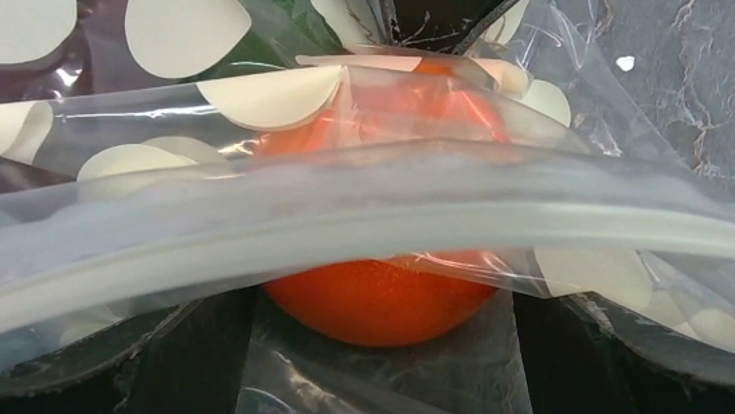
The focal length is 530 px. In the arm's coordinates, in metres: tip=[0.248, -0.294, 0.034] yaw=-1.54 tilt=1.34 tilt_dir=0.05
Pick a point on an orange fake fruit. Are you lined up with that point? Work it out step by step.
Orange fake fruit: pixel (372, 304)
Spot straight below the gripper: (382, 264)
Error right in the image ≈ 0.000 m
Error up in the image ≈ -0.016 m
Image right, in the arm's axes = (cos(yaw), sin(yaw)) = (cos(-1.54), sin(-1.54)) = (0.031, -1.000)
Image up, in the arm's axes = (-sin(yaw), cos(yaw)) = (1.000, 0.031)
Move = error right × image right + error up × image up = 0.000 × (0.031, -1.000) + (-0.016) × (1.000, 0.031) = (-0.016, 0.000) m
Target = tip + move = (0.248, -0.294) + (-0.016, 0.000) = (0.232, -0.294) m
Length of the move = √((-0.016)² + 0.000²) = 0.016 m
Lined up (within 0.02 m)? 0.016 < 0.02, so yes
